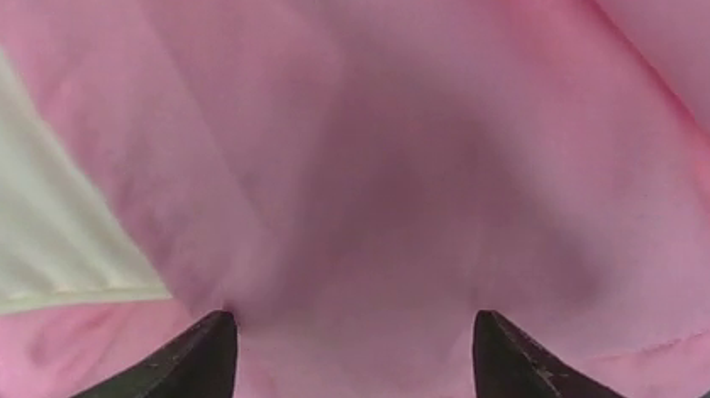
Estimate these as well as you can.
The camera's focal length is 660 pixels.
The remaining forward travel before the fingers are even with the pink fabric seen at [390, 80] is forty-five millimetres.
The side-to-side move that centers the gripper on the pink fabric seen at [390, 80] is nine millimetres to the right.
